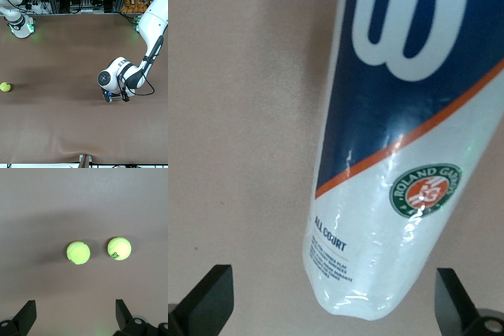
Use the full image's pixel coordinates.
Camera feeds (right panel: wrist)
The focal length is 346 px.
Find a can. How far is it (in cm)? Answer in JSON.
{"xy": [425, 118], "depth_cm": 11.4}
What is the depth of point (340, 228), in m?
0.160
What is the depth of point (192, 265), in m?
0.314
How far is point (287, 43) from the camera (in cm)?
17.7
